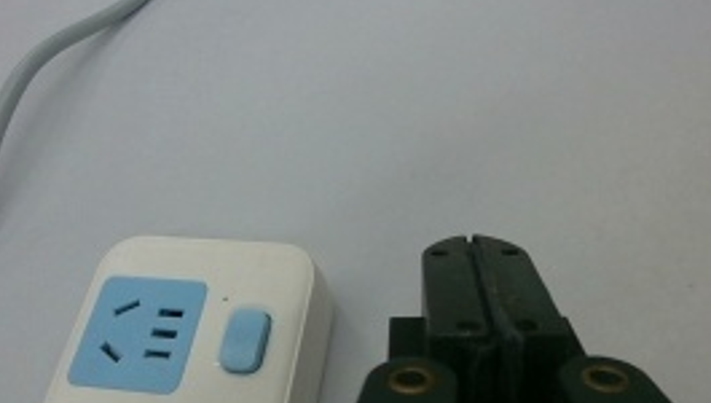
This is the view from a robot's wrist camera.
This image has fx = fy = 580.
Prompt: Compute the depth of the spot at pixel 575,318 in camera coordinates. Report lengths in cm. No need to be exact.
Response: ~18 centimeters

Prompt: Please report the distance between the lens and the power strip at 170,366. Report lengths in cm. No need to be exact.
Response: ~17 centimeters

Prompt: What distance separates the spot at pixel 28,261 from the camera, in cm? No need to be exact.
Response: ~24 centimeters

